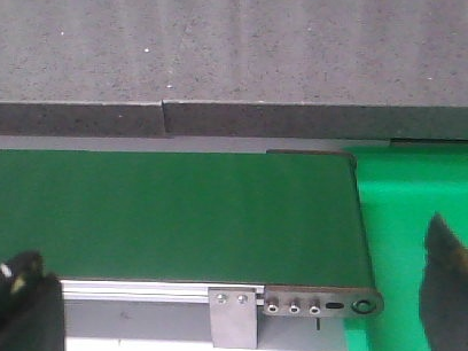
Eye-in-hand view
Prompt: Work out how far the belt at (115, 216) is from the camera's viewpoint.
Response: 0.453 m.

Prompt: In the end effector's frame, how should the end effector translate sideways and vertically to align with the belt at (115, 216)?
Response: Left by 0.094 m; down by 0.151 m.

